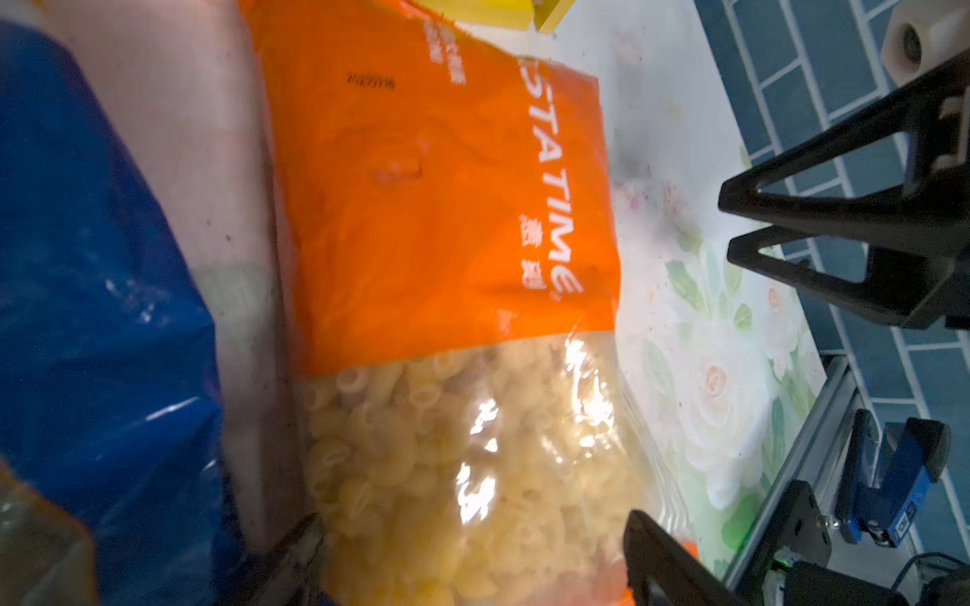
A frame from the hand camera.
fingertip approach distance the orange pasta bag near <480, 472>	1.3 centimetres
